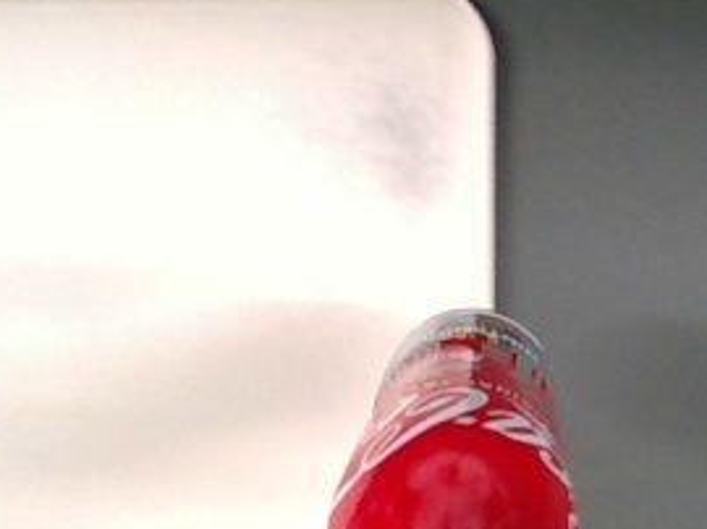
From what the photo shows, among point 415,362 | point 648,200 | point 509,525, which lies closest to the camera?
point 509,525

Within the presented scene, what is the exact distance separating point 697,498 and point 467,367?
0.806 feet

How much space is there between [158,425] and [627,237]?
0.230m

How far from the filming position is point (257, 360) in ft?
1.520

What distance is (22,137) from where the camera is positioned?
46.7 centimetres

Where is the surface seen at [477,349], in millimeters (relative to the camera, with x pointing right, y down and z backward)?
(33, 23, -265)

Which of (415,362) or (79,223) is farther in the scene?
(79,223)

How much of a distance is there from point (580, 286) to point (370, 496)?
26.4 centimetres

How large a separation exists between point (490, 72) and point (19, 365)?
253 mm

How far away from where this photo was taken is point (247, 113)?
1.468ft

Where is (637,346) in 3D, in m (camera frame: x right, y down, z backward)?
(0.126, 0.036, -0.434)

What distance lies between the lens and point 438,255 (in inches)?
17.37

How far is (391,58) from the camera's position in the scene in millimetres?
432

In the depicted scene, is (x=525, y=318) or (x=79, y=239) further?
(x=79, y=239)

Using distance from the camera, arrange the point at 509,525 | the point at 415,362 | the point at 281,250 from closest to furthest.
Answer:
the point at 509,525, the point at 415,362, the point at 281,250

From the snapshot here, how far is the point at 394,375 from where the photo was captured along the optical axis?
270mm

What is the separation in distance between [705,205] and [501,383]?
22.2cm

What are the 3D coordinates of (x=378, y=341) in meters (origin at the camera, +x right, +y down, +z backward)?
(0.012, 0.035, -0.452)

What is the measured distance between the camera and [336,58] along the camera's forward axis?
436 millimetres

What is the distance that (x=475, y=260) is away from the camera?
438 mm

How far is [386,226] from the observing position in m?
0.444

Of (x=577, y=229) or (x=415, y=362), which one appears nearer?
(x=415, y=362)

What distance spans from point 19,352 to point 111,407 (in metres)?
0.049
